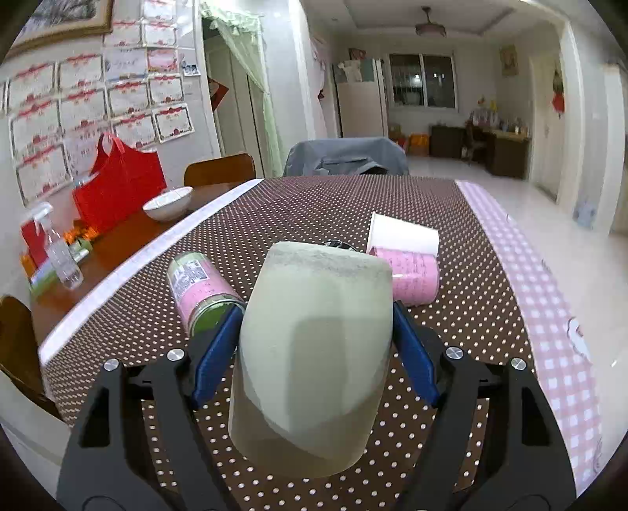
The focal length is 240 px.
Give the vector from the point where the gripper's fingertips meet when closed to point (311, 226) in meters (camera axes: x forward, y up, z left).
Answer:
(0.306, 0.067, 0.008)

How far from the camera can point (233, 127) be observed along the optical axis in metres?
2.13

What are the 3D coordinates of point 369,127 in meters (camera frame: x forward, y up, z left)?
(3.333, 1.750, -0.828)

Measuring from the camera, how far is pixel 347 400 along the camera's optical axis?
3.00 inches

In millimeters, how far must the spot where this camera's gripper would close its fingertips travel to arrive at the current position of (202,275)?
149

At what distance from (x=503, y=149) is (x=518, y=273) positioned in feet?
12.08

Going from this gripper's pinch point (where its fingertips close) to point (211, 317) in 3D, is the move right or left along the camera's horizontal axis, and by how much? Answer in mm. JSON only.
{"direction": "left", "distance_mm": 91}

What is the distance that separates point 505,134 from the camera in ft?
8.04

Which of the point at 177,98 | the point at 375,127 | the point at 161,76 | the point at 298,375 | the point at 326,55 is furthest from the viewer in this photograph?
the point at 375,127

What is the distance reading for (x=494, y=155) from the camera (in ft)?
8.77

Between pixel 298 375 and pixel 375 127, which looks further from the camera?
pixel 375 127

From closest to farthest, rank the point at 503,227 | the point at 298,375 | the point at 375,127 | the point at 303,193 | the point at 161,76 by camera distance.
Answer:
the point at 298,375, the point at 503,227, the point at 303,193, the point at 161,76, the point at 375,127

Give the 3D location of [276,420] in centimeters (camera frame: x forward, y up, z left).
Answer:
(7.4, -6.8, 1.5)

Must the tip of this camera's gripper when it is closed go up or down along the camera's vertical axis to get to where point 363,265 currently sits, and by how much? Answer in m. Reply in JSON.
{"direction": "up", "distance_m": 0.028}

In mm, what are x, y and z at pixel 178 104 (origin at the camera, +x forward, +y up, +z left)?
(1085, 814, 801)

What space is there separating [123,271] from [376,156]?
0.88 metres

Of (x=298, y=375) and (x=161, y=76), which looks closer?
(x=298, y=375)

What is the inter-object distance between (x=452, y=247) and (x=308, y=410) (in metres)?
0.33

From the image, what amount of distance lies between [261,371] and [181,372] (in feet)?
0.10

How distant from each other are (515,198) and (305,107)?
8.505 ft

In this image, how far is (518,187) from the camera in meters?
2.40

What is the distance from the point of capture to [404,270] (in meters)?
0.22

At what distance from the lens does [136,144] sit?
0.89 metres

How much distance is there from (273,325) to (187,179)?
1225 millimetres

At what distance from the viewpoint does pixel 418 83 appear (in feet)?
11.86

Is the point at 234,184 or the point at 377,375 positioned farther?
the point at 234,184

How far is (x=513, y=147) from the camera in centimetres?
246.5
